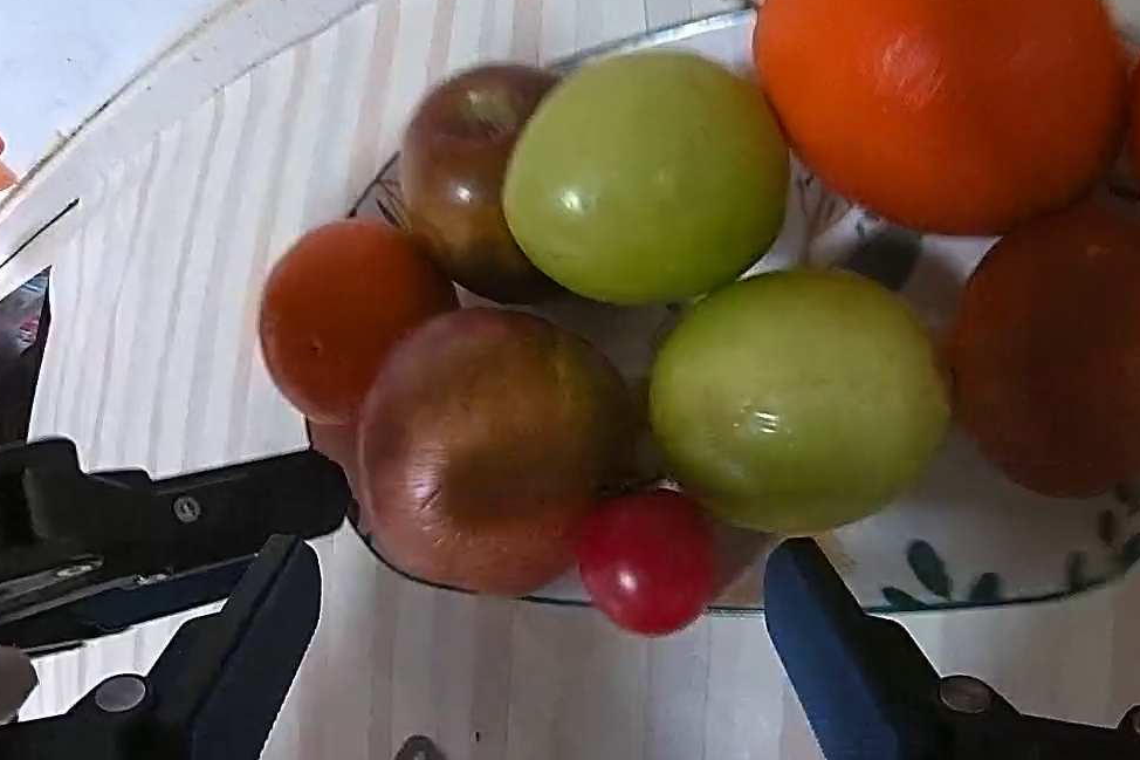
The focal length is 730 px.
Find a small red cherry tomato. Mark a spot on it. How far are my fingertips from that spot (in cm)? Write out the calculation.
Where the fingertips would meet: at (546, 556), depth ≈ 12.9 cm
Small red cherry tomato: at (645, 563), depth ≈ 13.4 cm
Ahead = object depth - fingertip depth = 13.4 - 12.9 = 0.5 cm
Right of the fingertips ≈ 1.9 cm
Down from the fingertips ≈ 0.3 cm
Distance = √(ahead² + right² + down²) = √(0.5² + 1.9² + 0.3²) = 2.0 cm
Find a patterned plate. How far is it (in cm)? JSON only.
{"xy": [1014, 581], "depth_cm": 11.6}
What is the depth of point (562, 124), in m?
0.136
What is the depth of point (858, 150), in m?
0.121
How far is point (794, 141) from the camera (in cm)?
13.5
